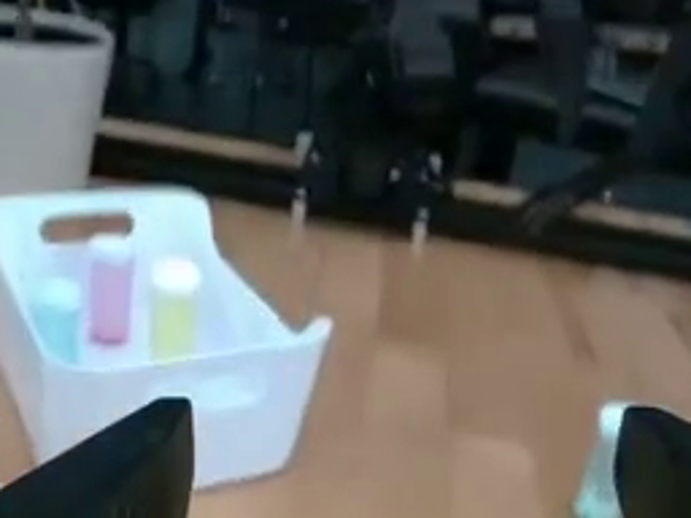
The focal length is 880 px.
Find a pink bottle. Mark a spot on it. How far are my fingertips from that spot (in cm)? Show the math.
Where the fingertips would meet: pixel (410, 447), depth ≈ 11.0 cm
Pink bottle: pixel (109, 246), depth ≈ 50.4 cm
Forward = object depth − fingertip depth = 50.4 − 11.0 = 39.4 cm
Right of the fingertips ≈ -13.7 cm
Down from the fingertips ≈ -4.7 cm
Straight-line distance = √(forward² + right² + down²) = √(39.4² + (-13.7)² + (-4.7)²) = 42.0 cm
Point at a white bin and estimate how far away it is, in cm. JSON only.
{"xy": [246, 379], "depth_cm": 39.9}
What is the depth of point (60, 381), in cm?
36.2
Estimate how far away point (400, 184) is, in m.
0.787
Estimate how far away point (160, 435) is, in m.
0.094
